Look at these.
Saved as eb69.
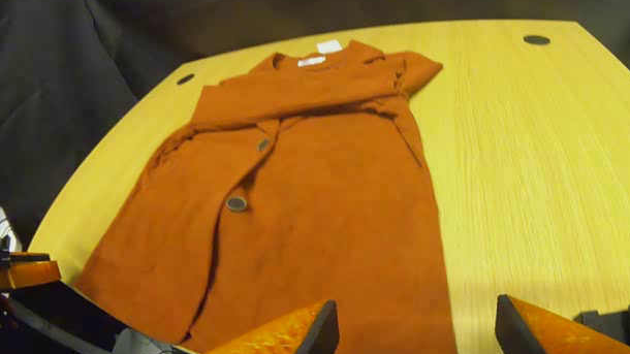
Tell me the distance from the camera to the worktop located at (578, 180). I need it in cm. 24.6 cm
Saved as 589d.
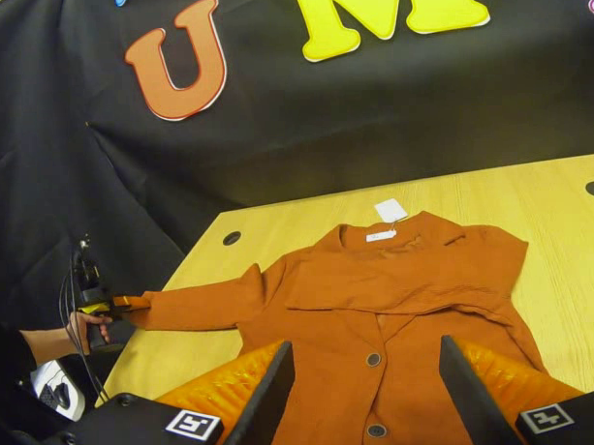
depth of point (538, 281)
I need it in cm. 33.6 cm
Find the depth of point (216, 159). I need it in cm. 78.1 cm
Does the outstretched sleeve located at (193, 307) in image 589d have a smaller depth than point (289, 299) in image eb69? no
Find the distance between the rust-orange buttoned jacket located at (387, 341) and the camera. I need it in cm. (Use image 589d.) 36.9 cm
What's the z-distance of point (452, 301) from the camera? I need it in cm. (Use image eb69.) 21.5 cm
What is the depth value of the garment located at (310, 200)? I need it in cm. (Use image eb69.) 33.6 cm
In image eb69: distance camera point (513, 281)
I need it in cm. 20.7 cm
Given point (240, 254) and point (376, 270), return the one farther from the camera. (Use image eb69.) point (240, 254)
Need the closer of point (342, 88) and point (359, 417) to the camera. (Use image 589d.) point (359, 417)
